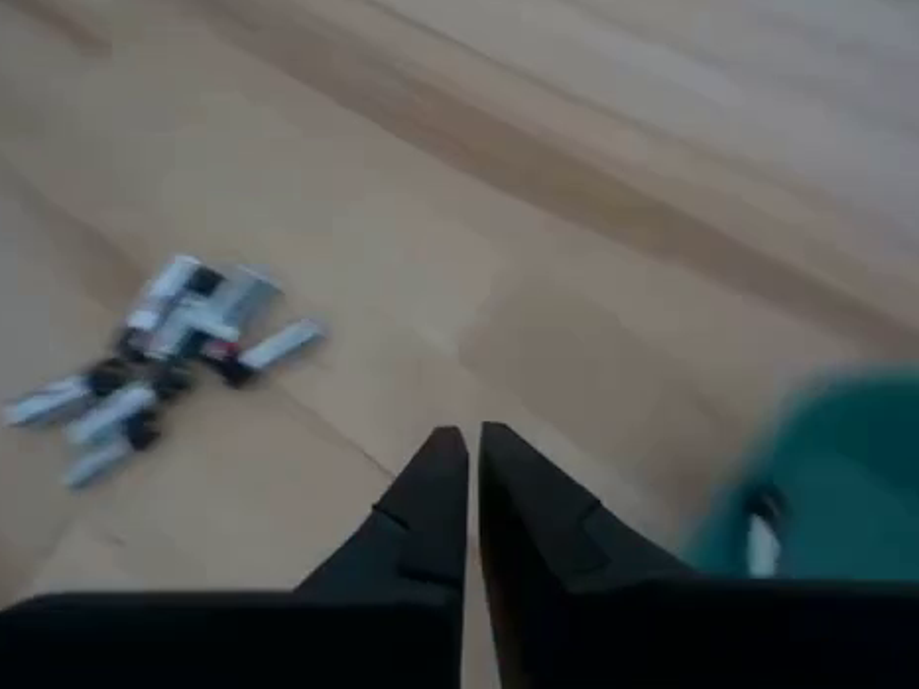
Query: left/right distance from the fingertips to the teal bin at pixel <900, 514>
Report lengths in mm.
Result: The lateral shift required before the jaws line up with the teal bin at pixel <900, 514> is 136 mm right.
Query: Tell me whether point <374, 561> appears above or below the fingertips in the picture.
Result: Point <374, 561> appears below the fingertips in the picture.
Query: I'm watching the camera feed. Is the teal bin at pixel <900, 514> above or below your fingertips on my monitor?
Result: The teal bin at pixel <900, 514> appears below the fingertips in the picture.
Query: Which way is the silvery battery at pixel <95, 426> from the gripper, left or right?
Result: The side of the gripper that the silvery battery at pixel <95, 426> is on is the left.
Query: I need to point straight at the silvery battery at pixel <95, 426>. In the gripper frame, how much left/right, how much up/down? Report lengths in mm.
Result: The alignment correction needed for the silvery battery at pixel <95, 426> in the gripper's frame is 134 mm left and 68 mm down.
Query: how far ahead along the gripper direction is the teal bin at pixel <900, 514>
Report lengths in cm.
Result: Along the gripper's pointing direction, the teal bin at pixel <900, 514> lies ahead of the fingertips by 6.1 cm.
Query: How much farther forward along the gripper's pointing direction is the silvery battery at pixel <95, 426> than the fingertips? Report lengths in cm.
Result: Along the tool axis, the silvery battery at pixel <95, 426> sits beyond the tool tip by 13.2 cm.
